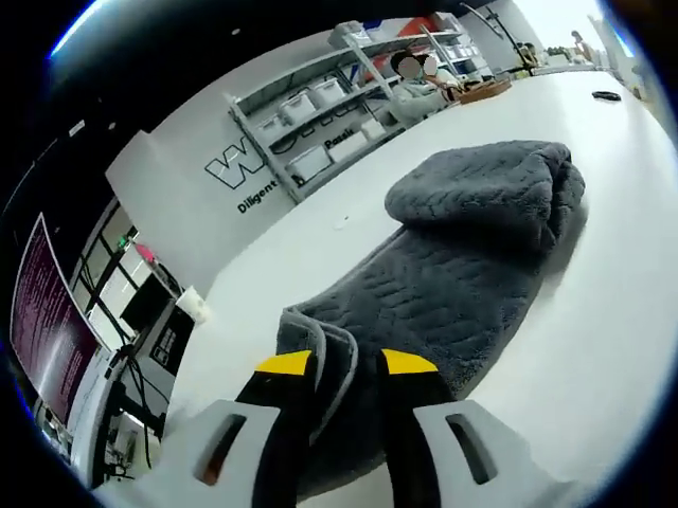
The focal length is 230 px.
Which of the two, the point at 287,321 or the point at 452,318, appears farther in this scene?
the point at 287,321

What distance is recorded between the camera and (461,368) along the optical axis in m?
0.10

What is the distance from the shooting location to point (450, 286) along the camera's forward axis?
0.15 meters

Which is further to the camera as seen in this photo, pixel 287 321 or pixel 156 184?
pixel 156 184

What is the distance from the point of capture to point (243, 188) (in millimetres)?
2277

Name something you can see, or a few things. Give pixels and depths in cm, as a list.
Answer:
- grey towel (466, 265): 15.0 cm

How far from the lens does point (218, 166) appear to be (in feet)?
6.91

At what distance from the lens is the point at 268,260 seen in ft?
1.74

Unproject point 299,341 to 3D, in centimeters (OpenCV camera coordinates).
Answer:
(-3.4, 6.9, 16.4)

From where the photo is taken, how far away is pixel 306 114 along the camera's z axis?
1.80 meters

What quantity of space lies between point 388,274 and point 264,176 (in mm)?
2499

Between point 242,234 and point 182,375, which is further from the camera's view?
point 242,234

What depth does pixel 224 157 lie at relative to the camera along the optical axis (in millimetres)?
2108

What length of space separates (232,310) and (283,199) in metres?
2.25

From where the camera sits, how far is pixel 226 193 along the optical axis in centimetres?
220.1

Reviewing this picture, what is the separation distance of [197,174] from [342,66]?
7.639 ft

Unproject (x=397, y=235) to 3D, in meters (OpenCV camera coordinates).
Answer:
(0.065, -0.021, 0.260)

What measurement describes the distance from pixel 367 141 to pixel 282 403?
2591 millimetres
